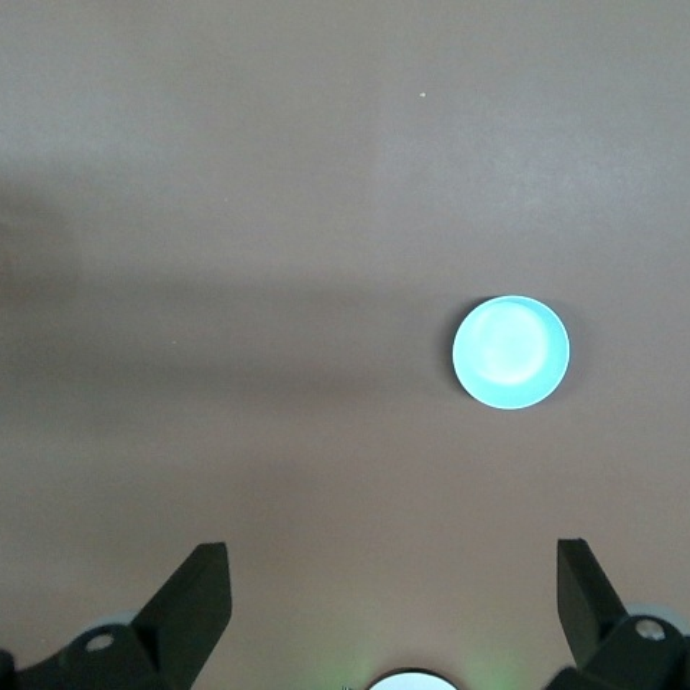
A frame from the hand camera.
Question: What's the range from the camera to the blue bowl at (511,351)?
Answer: Around 60.4 cm

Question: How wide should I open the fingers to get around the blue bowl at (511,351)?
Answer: Around 12.4 cm

